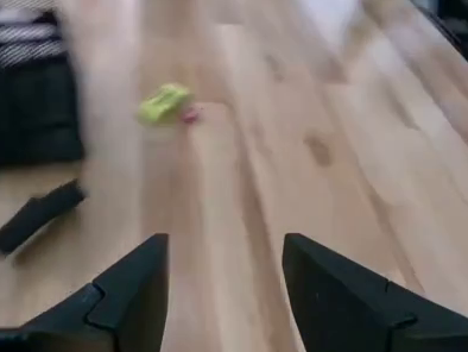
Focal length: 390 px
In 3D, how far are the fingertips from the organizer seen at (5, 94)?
10.4 in away.
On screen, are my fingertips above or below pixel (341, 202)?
In the 2D image, the fingertips are below pixel (341, 202).
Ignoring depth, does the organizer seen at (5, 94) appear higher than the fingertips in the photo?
Yes.
